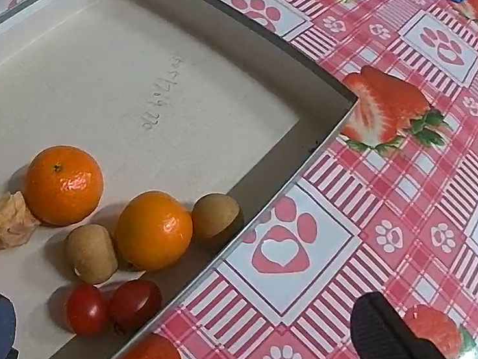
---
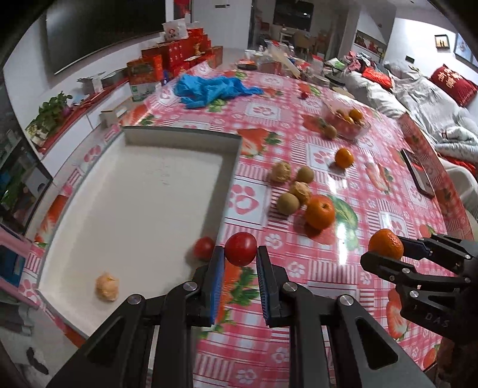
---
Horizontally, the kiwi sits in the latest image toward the right.
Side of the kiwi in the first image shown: left.
